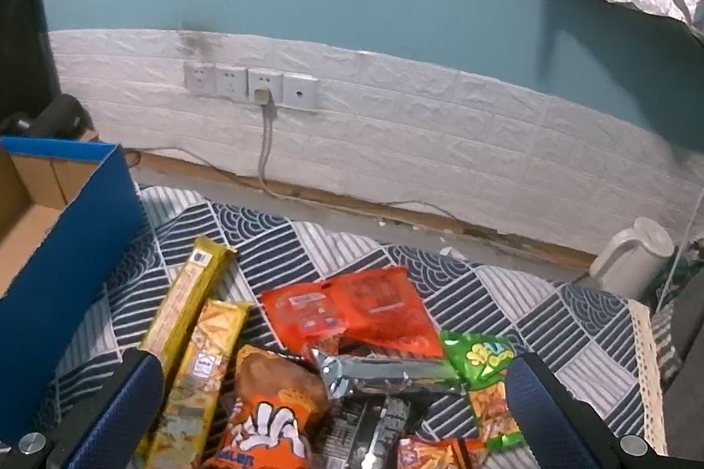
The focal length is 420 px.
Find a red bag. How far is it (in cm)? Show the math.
Location: (377, 308)
Endpoints: (265, 312), (426, 311)
Size in pixels = √((426 − 265)² + (312 − 311)²) = 161 px
Actual size ≈ 15.5 cm
Distance from the camera = focal length × actual size / size in pixels = 420 × 15.5 / 161 = 40.4 cm
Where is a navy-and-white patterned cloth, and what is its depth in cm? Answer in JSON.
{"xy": [600, 344], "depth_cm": 39.2}
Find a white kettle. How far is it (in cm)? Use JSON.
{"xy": [638, 250], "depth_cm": 71.7}
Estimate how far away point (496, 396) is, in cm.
30.0
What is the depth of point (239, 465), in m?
0.235
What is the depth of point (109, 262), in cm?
40.5
